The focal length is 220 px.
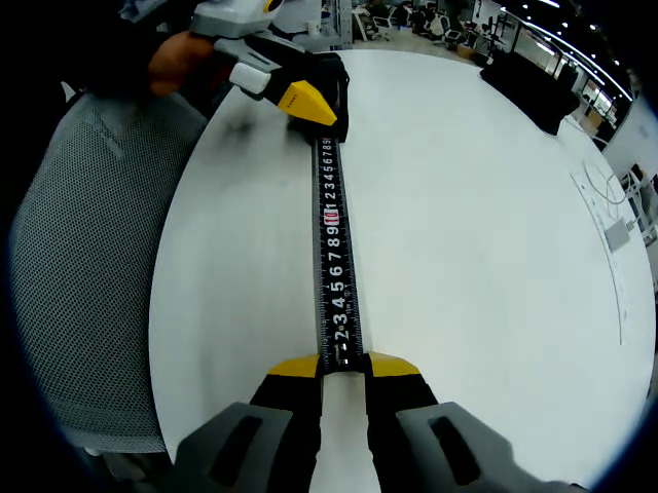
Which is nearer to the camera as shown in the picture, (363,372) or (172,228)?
(363,372)

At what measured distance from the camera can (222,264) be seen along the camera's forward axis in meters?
0.155

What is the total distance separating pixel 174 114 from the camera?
20.5 cm

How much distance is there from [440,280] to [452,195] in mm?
80

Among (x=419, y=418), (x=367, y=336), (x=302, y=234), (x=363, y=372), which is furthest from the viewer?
(x=302, y=234)

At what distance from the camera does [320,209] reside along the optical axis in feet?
0.498

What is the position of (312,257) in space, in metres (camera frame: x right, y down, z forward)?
(-0.018, 0.003, 0.152)

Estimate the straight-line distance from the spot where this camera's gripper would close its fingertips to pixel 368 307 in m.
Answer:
0.033

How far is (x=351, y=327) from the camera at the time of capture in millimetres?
121

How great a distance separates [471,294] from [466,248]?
0.036 meters

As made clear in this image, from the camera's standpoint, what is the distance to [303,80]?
0.137 m

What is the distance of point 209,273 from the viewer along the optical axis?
0.499 ft

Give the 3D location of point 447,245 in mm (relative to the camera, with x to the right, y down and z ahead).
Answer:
(83, -5, 150)

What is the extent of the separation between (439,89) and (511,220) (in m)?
0.258

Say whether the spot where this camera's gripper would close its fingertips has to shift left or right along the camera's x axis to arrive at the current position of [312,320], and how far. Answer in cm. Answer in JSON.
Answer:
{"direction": "left", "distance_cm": 2.0}

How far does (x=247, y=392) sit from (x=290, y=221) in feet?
0.429

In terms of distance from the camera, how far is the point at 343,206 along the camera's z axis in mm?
155

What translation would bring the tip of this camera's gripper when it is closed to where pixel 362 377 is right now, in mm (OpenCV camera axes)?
(11, 15, -8)

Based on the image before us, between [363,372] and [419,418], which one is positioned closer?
[419,418]

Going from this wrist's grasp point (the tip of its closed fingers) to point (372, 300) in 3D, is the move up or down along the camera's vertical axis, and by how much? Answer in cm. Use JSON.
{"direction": "up", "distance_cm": 3.1}

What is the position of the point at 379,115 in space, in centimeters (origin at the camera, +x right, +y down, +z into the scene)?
(5.0, -16.2, 21.8)

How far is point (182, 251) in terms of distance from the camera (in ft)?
0.533

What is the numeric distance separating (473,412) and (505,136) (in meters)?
0.331

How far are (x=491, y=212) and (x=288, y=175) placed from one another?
0.189 meters

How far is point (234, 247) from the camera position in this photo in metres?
0.160

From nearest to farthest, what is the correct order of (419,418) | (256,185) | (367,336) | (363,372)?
(419,418)
(363,372)
(367,336)
(256,185)

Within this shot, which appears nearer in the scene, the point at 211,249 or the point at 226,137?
the point at 211,249
